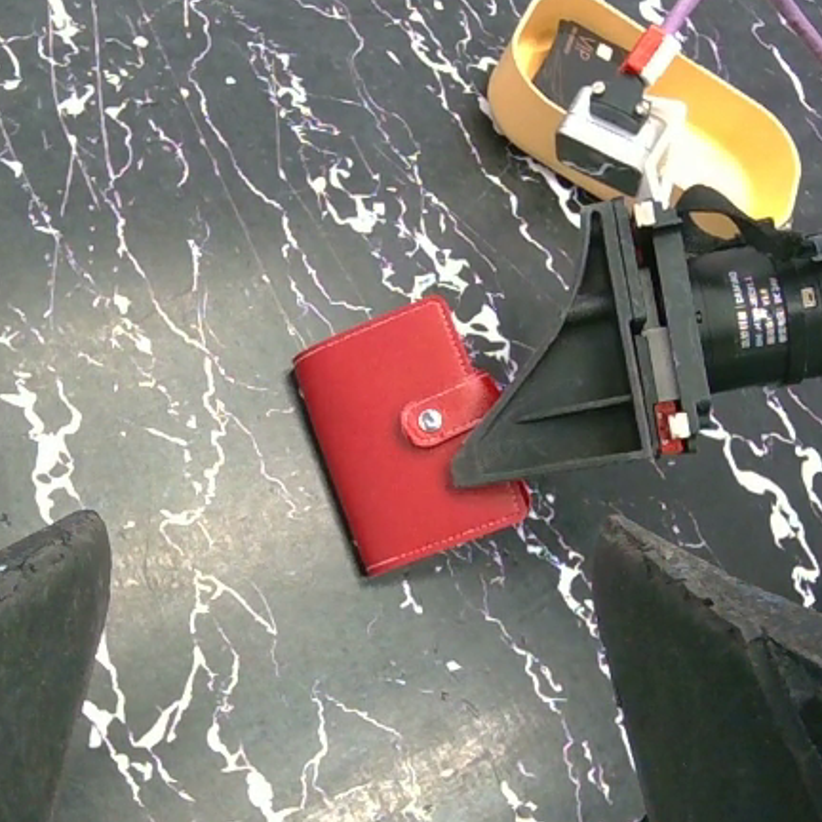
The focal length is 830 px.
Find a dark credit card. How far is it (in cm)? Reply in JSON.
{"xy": [569, 63], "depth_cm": 47.5}
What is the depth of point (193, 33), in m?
0.43
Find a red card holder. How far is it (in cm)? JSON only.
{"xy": [396, 394], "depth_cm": 35.5}
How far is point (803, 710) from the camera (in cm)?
7.8
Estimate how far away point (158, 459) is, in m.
0.35
